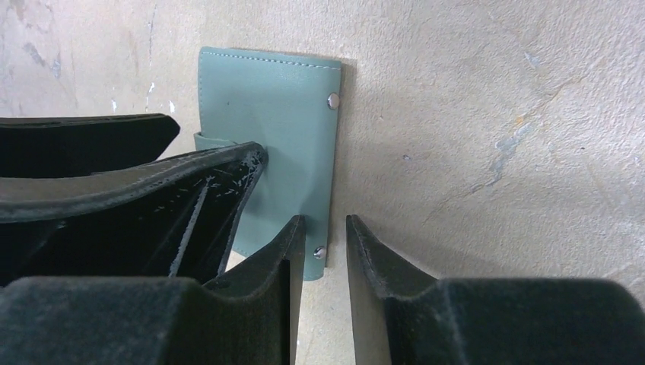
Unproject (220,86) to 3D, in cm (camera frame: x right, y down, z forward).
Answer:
(-5.2, -4.9, 15.9)

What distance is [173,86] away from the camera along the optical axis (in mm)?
198

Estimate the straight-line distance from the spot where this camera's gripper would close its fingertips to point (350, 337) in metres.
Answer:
0.073

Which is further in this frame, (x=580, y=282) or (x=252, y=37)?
(x=252, y=37)

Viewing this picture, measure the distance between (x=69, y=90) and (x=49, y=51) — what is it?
0.037 metres

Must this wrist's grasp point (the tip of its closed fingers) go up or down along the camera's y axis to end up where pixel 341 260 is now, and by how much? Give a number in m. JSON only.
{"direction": "down", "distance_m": 0.021}

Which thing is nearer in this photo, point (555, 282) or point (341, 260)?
point (555, 282)

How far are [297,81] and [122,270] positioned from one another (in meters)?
0.095

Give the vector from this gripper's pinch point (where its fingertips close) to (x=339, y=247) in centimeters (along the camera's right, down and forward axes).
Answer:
(0.7, 1.4, 1.5)

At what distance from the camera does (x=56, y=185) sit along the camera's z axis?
80 mm

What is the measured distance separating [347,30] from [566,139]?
87 mm

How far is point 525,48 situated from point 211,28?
0.474 ft

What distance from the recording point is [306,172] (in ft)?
0.496

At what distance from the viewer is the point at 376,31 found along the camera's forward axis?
0.410 ft

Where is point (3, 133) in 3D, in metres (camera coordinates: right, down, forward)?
(-0.120, -0.020, 0.120)

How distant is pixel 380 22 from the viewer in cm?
12.3

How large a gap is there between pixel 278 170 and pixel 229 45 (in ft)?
0.228

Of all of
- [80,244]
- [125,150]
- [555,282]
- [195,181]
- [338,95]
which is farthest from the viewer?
[125,150]

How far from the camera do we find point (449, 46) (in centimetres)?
11.3

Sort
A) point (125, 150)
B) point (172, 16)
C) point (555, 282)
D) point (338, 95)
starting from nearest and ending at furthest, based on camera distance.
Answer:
point (555, 282) < point (338, 95) < point (125, 150) < point (172, 16)

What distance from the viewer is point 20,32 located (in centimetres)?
29.0

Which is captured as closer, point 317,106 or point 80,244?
point 80,244

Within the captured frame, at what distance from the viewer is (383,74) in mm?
128

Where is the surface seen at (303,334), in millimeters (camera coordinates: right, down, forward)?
(-16, 89, 199)

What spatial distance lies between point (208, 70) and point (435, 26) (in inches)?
4.20

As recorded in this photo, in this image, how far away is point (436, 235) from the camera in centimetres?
13.5

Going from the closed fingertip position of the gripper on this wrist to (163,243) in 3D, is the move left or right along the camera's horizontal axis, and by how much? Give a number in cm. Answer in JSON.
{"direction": "left", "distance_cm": 5.3}
